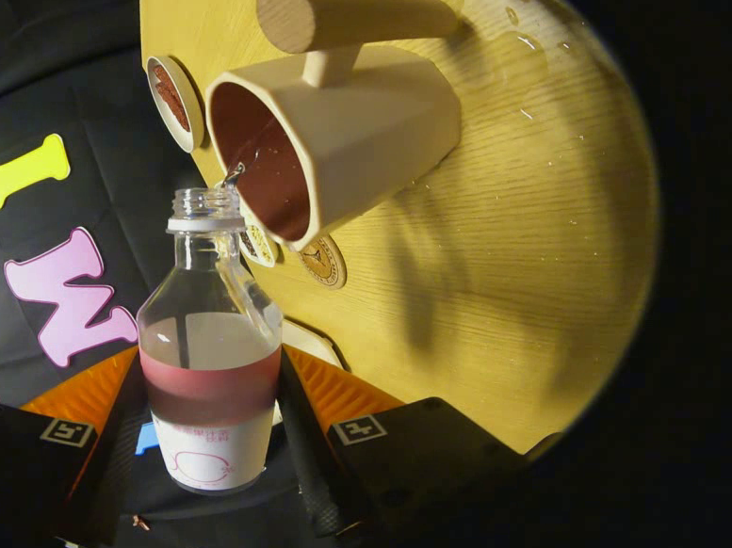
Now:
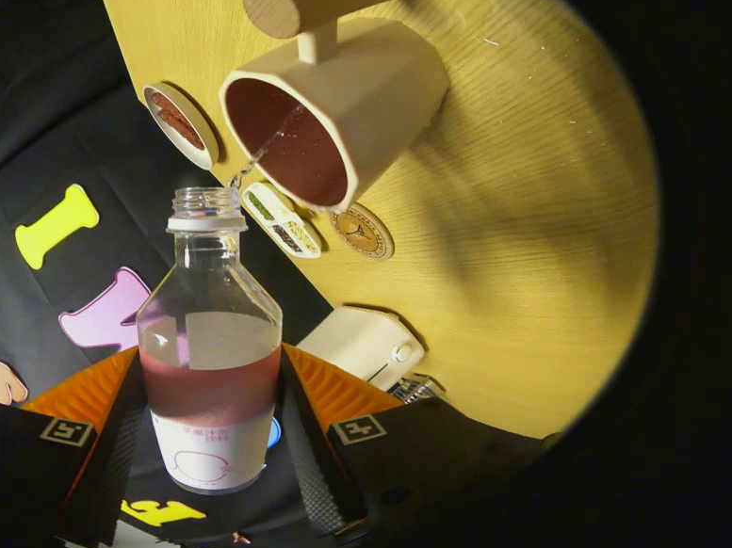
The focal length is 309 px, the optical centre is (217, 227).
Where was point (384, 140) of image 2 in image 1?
[365, 186]
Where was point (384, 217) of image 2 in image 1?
[346, 250]
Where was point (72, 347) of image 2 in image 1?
[10, 297]
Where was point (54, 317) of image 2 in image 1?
[0, 263]
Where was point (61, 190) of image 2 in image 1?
[40, 137]
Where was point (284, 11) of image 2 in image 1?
[299, 21]
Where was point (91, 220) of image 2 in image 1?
[61, 173]
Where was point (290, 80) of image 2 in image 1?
[280, 101]
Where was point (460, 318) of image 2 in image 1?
[389, 362]
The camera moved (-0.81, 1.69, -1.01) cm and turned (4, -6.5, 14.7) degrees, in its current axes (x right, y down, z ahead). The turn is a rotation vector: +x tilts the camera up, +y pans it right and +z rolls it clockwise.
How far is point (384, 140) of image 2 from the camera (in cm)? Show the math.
In image 1: (365, 186)
Lens distortion: too large to triangulate
Depth by eye: about 10.4 cm
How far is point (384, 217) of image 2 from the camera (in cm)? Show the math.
In image 1: (346, 250)
Lens distortion: too large to triangulate
Depth by eye: about 29.2 cm
